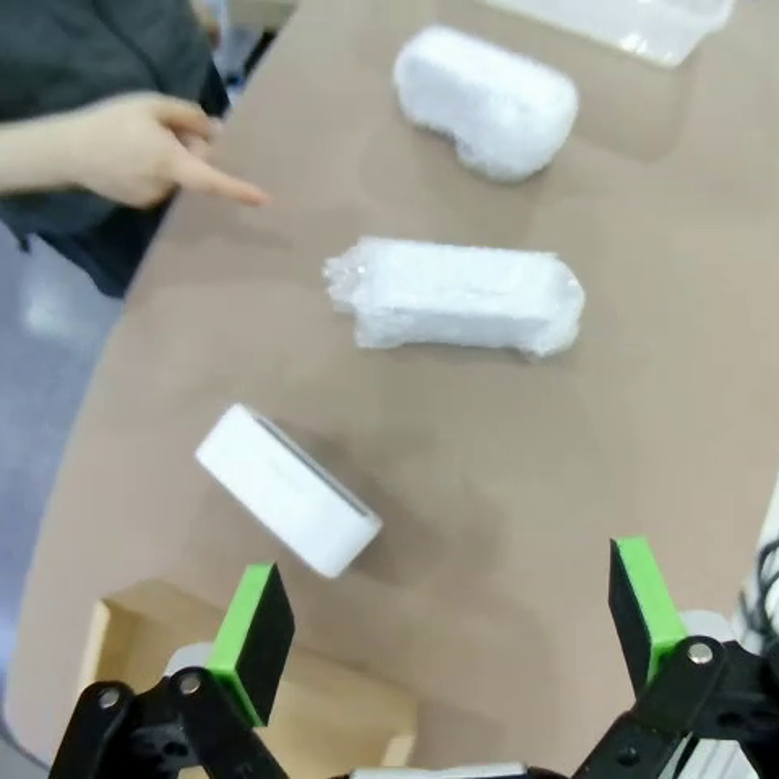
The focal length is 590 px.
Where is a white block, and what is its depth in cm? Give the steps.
Pixel: (278, 482)
Edge pixels: (215, 427), (358, 554)
Span in the image = sqrt((358 - 215)^2 + (554 - 427)^2) = 191 px
Real span: about 13.3 cm
Depth = focal length * real span / span in the image = 590 * 13.3 / 191 = 41.1 cm
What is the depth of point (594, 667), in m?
0.438
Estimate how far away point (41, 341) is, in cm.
144.0
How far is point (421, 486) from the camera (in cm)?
45.7
